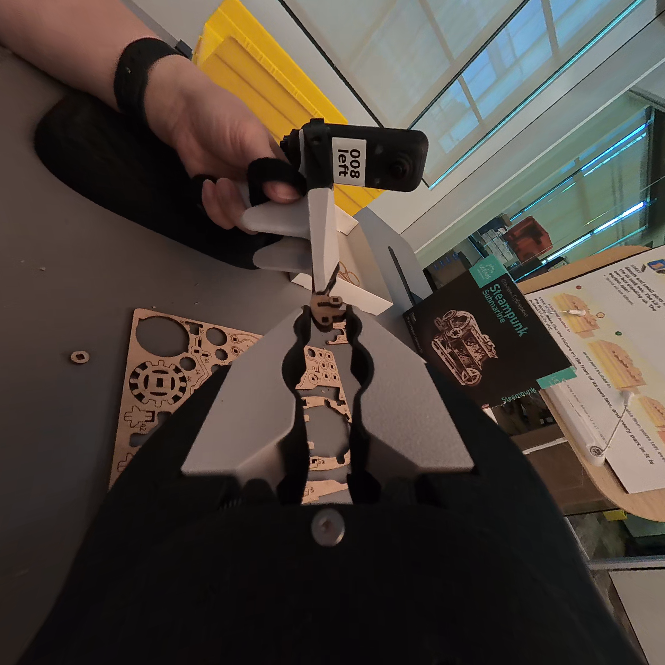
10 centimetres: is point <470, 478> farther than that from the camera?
no
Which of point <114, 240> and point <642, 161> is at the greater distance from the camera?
Looks like point <642, 161>.
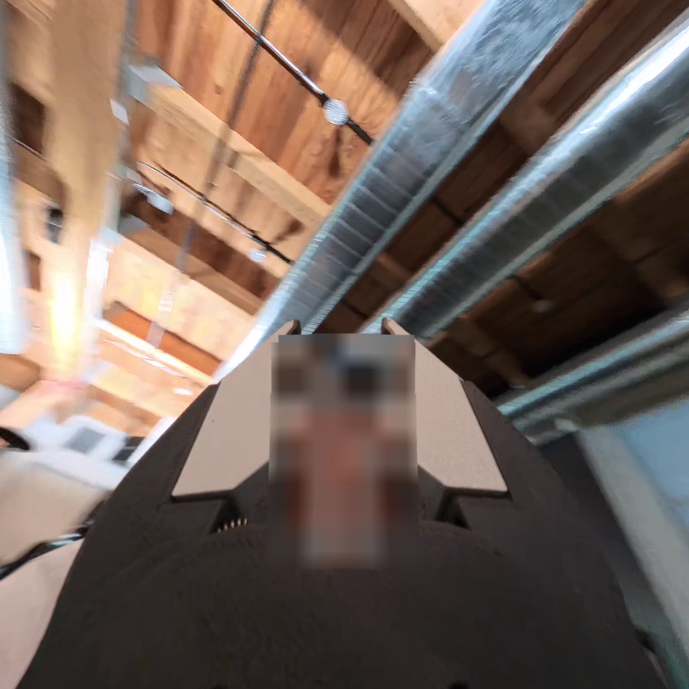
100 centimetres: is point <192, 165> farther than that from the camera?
yes
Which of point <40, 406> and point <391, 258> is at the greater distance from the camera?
Looks like point <40, 406>.
